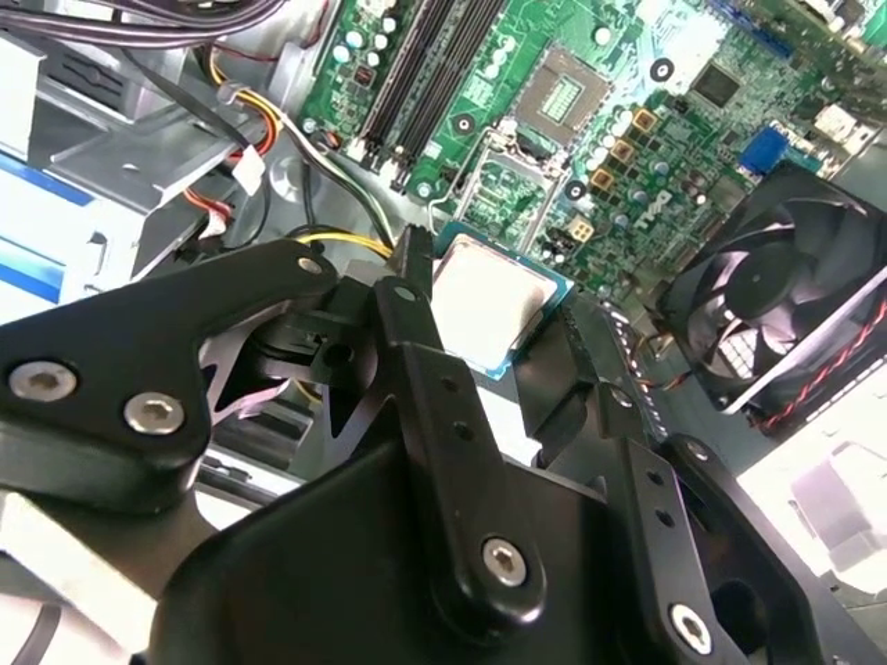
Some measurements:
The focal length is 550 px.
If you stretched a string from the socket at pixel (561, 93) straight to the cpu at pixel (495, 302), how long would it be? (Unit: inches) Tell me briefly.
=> Around 7.4 inches, point to point.
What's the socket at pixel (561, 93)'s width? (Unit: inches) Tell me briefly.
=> Best guess: 1.5 inches.
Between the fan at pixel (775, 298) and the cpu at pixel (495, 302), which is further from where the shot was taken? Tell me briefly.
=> The fan is further away.
